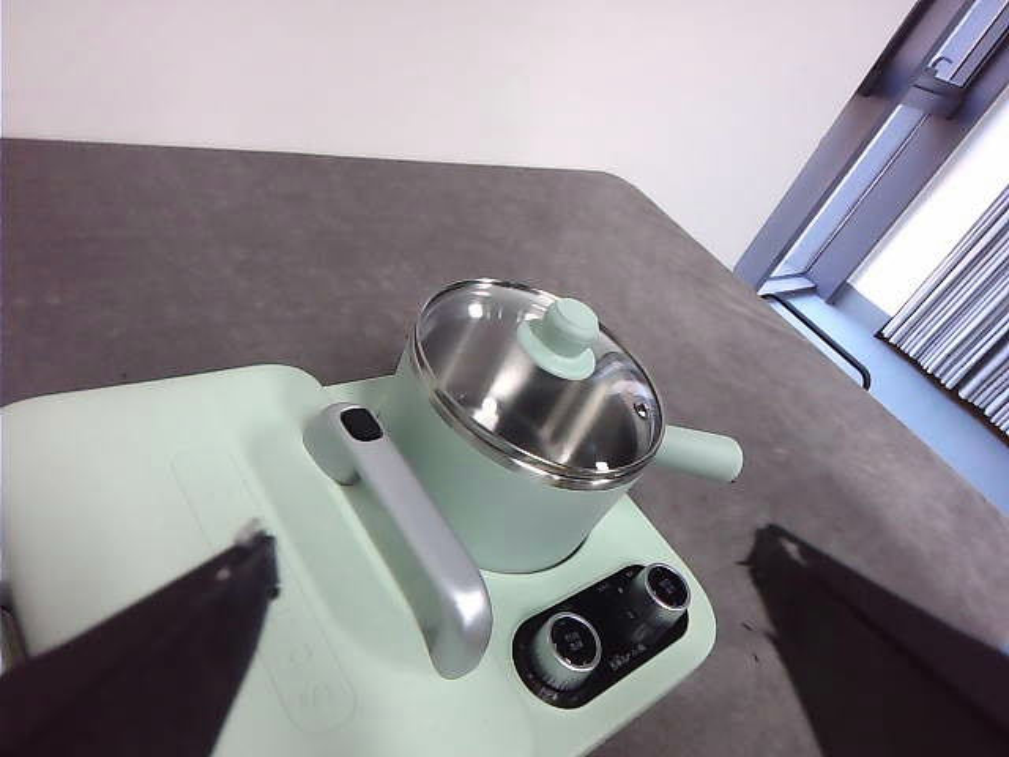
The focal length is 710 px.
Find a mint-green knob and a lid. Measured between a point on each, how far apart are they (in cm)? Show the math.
Mint-green knob: at (558, 339), depth ≈ 38.6 cm
Lid: at (521, 366), depth ≈ 39.3 cm
Gap in the image plane ≈ 2.5 cm
Depth gap = 39.3 − 38.6 = 0.7 cm
Straight-line distance = √(gap in the image plane² + depth gap²) = √(2.5² + 0.7²) = 2.6 cm
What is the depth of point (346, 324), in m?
0.60
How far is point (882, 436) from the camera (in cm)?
85.9
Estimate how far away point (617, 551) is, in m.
0.46
